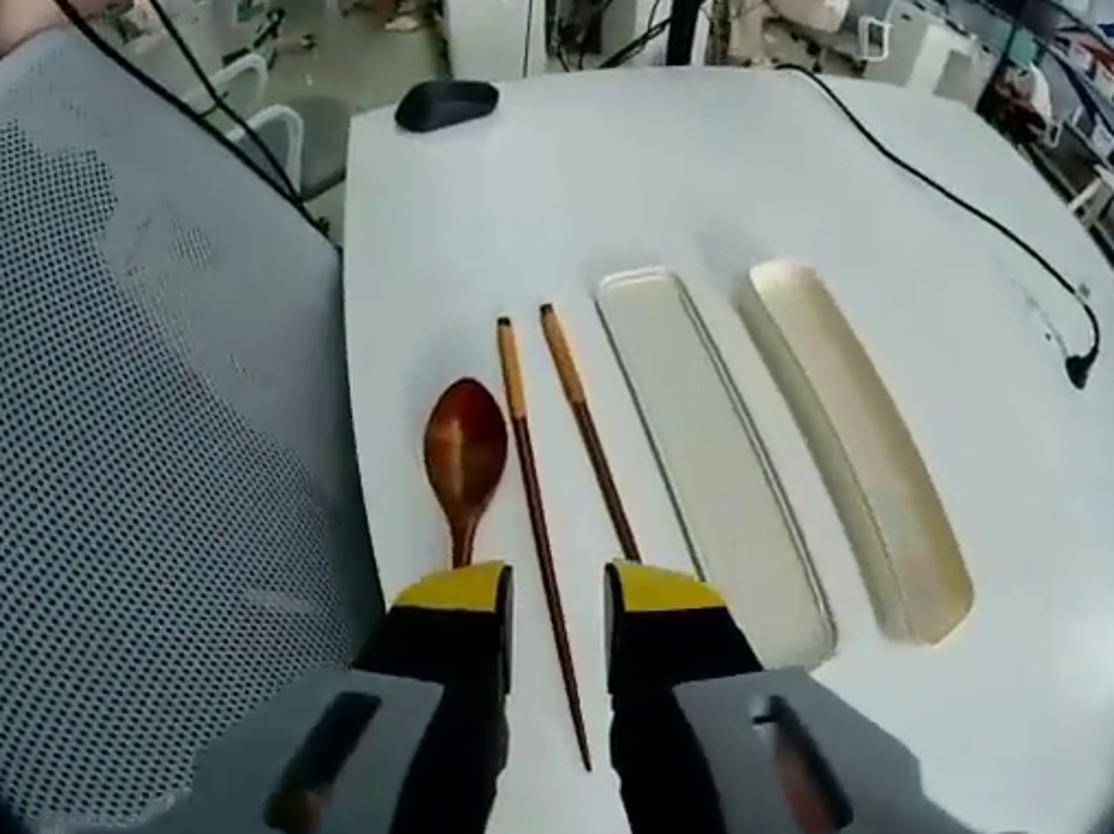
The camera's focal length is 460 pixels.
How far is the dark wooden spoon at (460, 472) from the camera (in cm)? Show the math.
Physical span ≈ 3.5 cm
Opposite edges: (427, 472), (502, 472)
Span in pixels = 502 − 427 = 75 px
Depth = focal length × physical span / span in pixels = 460 × 3.5 / 75 = 21.5 cm
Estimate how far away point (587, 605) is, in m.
0.180
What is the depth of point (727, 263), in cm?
28.6
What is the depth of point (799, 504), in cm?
20.0
